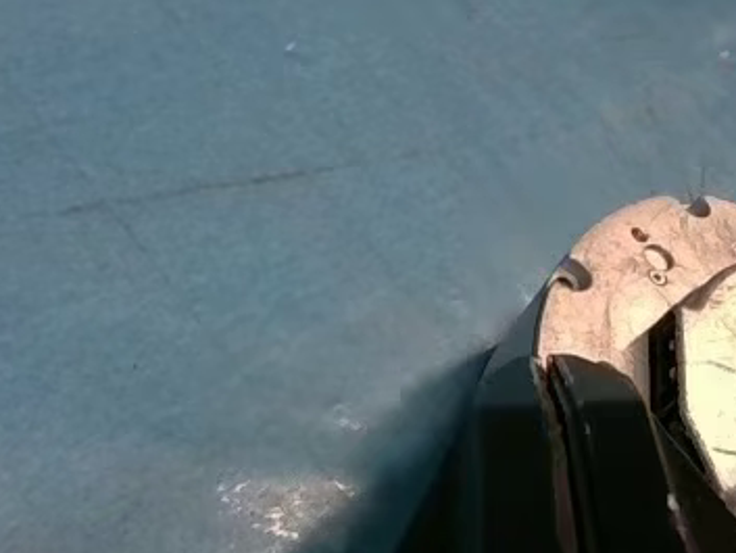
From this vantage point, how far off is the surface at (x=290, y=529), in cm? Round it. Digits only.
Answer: 12
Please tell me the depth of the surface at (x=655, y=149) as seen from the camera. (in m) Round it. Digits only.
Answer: 0.21
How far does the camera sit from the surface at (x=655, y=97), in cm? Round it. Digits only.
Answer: 22
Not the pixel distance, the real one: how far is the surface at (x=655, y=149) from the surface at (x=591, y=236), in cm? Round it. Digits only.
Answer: 11
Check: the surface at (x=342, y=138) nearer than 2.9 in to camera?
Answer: No.
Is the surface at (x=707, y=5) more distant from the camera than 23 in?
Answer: No.
